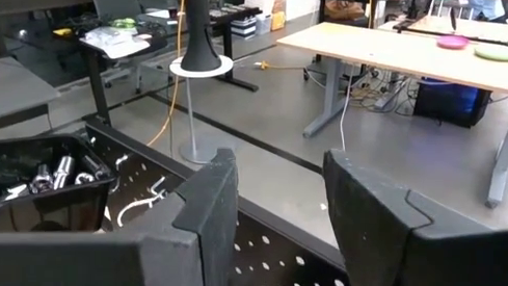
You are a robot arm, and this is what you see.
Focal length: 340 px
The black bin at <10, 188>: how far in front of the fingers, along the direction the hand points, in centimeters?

15.4 centimeters

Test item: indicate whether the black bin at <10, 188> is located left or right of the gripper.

left

